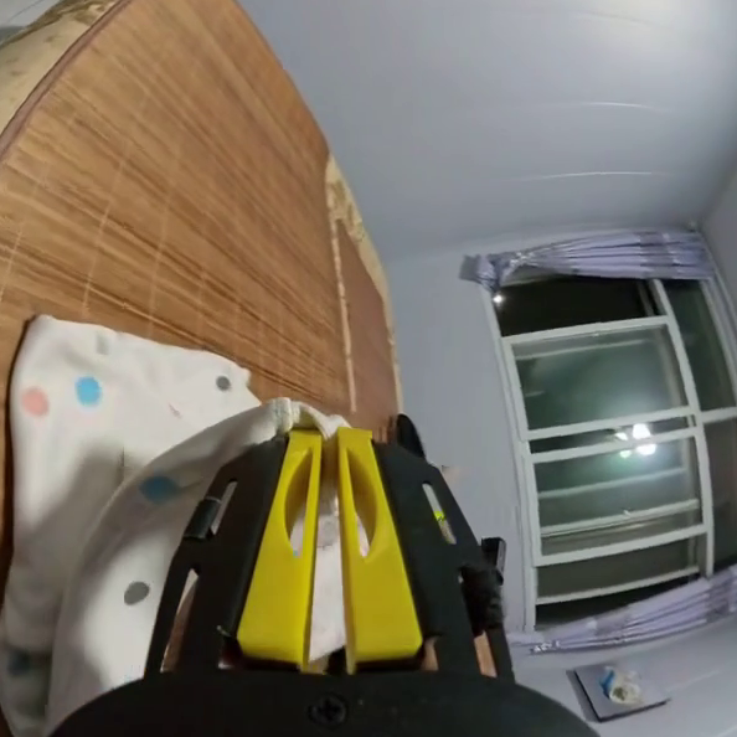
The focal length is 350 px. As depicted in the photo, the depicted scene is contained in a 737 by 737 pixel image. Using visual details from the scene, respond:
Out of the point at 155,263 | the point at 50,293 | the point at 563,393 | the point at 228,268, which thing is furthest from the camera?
the point at 563,393

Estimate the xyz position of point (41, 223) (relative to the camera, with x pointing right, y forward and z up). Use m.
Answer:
(-0.261, 0.201, 0.138)

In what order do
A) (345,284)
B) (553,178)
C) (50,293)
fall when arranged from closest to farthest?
(50,293) < (345,284) < (553,178)

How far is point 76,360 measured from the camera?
207 millimetres

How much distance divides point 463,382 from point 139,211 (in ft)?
9.04

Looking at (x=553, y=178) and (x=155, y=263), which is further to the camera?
(x=553, y=178)

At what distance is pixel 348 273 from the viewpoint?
4.125 feet

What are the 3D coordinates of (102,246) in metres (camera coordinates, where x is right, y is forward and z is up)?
(-0.247, 0.269, 0.131)

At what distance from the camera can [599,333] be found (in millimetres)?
2804

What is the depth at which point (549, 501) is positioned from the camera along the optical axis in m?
2.54

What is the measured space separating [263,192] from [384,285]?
146.1 centimetres

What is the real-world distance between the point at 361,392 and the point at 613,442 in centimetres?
258.2

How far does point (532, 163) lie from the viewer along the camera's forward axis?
86.56 inches

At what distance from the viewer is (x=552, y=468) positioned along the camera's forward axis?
261.0 centimetres

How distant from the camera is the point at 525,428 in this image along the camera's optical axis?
2689 mm

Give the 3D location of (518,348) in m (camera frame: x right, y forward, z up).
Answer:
(1.305, 2.970, 0.213)

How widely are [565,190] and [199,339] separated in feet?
9.97

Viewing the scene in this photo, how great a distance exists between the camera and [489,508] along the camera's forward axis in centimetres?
253.1

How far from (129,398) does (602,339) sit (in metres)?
3.47

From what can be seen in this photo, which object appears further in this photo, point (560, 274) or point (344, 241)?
point (560, 274)

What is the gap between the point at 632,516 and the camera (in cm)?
232.7

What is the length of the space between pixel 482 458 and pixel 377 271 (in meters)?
1.65

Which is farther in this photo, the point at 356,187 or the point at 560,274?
the point at 560,274
